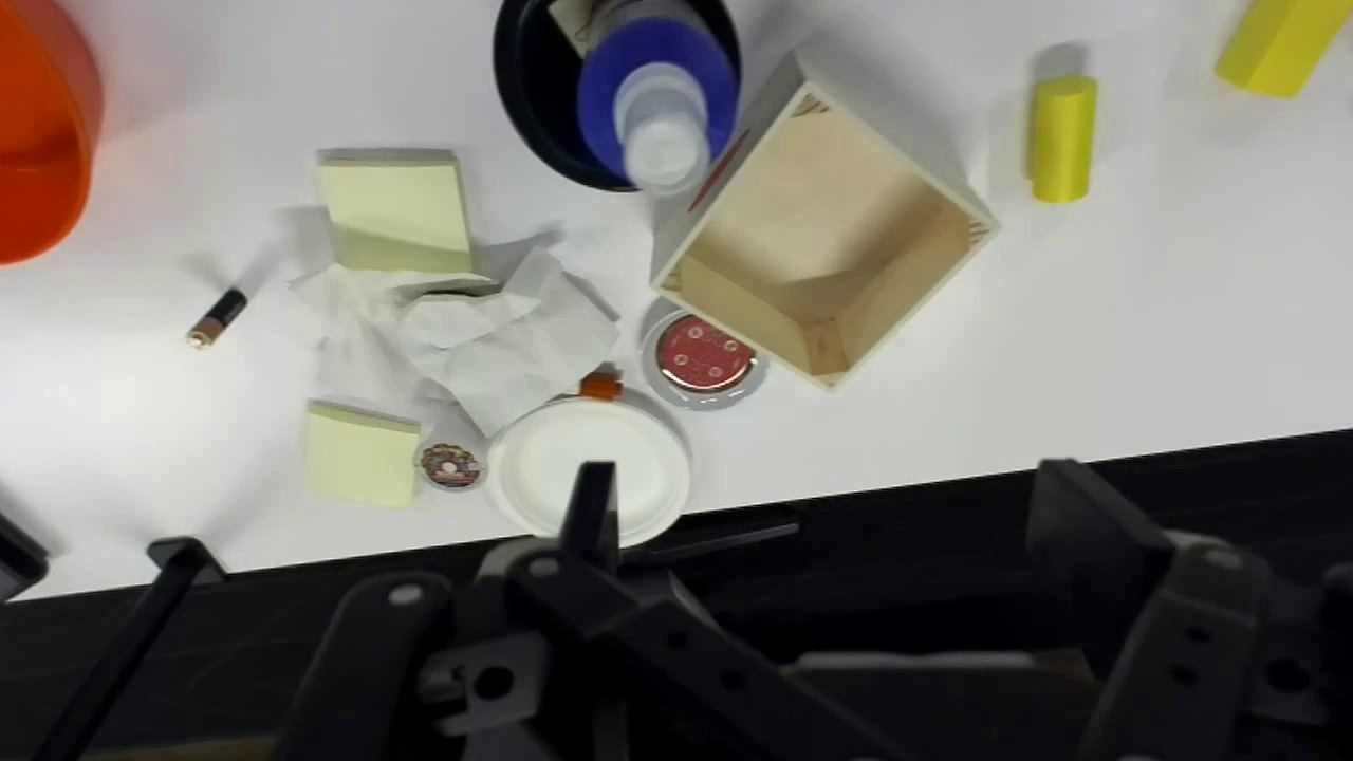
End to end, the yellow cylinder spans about 6.5 centimetres.
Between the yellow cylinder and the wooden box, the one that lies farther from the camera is the wooden box.
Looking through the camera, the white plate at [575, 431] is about 56.5 centimetres away.
